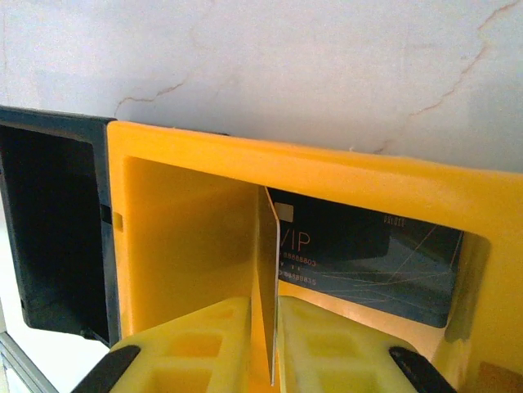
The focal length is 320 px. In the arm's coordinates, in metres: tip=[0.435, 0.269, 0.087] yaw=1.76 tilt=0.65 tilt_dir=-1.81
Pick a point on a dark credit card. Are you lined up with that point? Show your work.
Dark credit card: at (368, 262)
Spot straight below the gripper: (342, 249)
Error right in the picture ≈ 0.012 m
Error up in the picture ≈ -0.003 m
Picture right, in the arm's axes = (cos(yaw), sin(yaw)) = (cos(1.76), sin(1.76)) = (-0.188, 0.982)
Picture up, in the arm's axes = (-sin(yaw), cos(yaw)) = (-0.982, -0.188)
Move = error right * picture right + error up * picture up = 0.012 * (-0.188, 0.982) + (-0.003) * (-0.982, -0.188) = (0.001, 0.012) m
New position = tip + move = (0.435, 0.269) + (0.001, 0.012) = (0.436, 0.281) m
Distance to move = sqrt(0.001^2 + 0.012^2) = 0.012 m
Lined up (within 0.02 m)? 0.012 < 0.02, so yes
